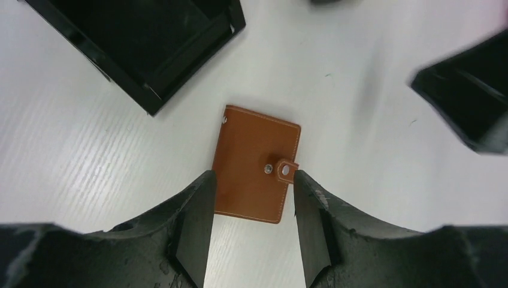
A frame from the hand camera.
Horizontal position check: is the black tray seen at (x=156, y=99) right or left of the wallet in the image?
left
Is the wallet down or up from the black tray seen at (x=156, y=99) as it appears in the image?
down
